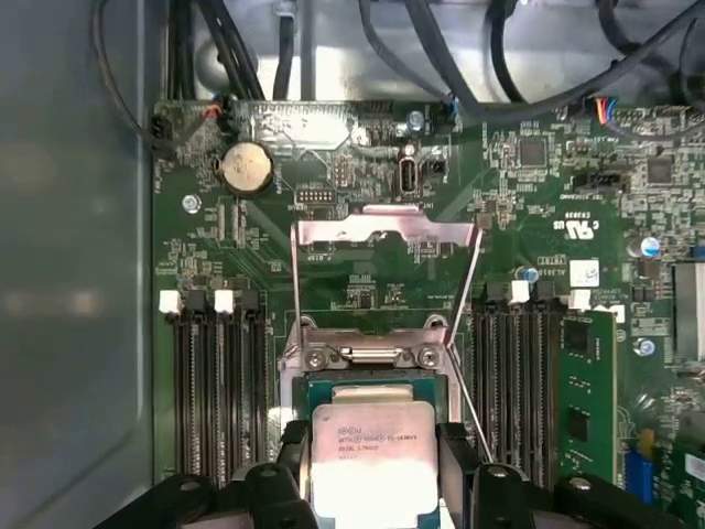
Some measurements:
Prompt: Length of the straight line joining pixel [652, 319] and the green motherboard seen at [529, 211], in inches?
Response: 2.9

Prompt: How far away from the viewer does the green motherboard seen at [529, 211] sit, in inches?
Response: 7.5

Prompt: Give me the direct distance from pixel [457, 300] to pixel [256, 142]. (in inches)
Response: 4.2

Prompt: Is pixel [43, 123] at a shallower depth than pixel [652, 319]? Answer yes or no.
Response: Yes

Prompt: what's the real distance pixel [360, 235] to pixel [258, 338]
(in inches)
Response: 2.4

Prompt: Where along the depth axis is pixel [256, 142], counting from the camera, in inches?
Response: 7.0

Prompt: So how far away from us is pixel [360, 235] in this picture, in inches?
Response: 7.3

